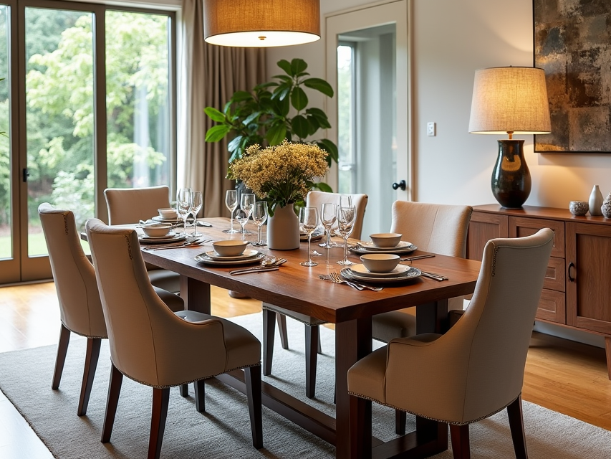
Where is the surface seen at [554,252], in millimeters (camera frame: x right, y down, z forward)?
(1341, 121, 3775)

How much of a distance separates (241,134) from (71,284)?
3.04 m

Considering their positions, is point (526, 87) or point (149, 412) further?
point (526, 87)

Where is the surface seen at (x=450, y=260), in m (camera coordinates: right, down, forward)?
(0.59, 0.13, 2.85)

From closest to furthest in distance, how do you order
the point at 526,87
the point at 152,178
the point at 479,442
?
the point at 479,442 → the point at 526,87 → the point at 152,178

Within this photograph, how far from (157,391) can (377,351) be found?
793 millimetres

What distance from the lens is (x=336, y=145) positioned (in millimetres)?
5935

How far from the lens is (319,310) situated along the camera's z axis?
213 centimetres

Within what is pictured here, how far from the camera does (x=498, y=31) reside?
14.8 feet

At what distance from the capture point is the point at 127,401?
329cm

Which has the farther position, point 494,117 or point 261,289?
point 494,117

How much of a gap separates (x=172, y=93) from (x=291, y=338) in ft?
10.5

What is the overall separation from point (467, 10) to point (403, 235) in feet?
6.56

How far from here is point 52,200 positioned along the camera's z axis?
6166 millimetres

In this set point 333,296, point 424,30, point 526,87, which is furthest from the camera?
point 424,30

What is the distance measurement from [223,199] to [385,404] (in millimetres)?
4812

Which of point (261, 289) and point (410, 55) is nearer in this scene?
point (261, 289)

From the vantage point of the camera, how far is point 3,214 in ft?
19.6

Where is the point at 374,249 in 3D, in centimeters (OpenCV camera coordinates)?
(29, 9, 298)

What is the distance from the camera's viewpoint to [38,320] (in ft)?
15.9

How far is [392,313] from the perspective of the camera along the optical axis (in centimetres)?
304

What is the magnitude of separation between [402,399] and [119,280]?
104 centimetres

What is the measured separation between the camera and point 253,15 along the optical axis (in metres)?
2.96
